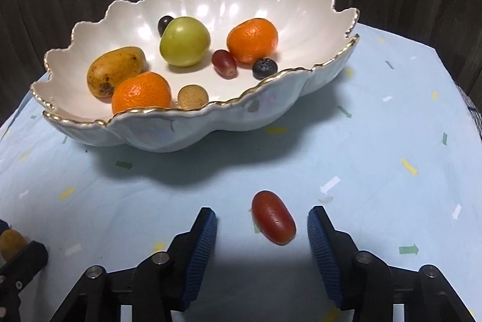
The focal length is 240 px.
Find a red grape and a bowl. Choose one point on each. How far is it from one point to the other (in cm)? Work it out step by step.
Red grape: pixel (272, 222), depth ≈ 11.3 cm
Bowl: pixel (219, 120), depth ≈ 10.6 cm
Offset in the image plane ≈ 5.5 cm
Depth offset = 11.3 - 10.6 = 0.7 cm
Distance = √(offset in the image plane² + depth offset²) = √(5.5² + 0.7²) = 5.5 cm
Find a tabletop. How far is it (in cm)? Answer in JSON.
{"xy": [372, 154], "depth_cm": 15.0}
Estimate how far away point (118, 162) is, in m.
0.149
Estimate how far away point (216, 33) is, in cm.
25.6
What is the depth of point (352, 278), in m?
0.064
